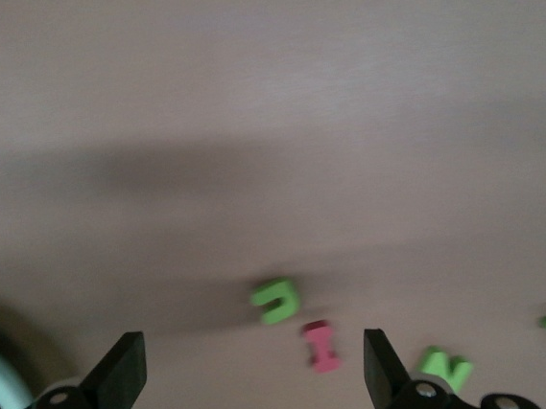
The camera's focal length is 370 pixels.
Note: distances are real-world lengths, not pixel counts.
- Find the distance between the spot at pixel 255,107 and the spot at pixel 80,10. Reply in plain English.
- I get 10.4 cm.
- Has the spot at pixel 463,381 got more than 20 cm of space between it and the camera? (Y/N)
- Y
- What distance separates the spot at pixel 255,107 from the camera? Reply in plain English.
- Looks like 20.8 cm.
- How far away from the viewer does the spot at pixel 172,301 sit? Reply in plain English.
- Roughly 23.1 cm.
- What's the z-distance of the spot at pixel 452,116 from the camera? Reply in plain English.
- Looks like 21.3 cm.
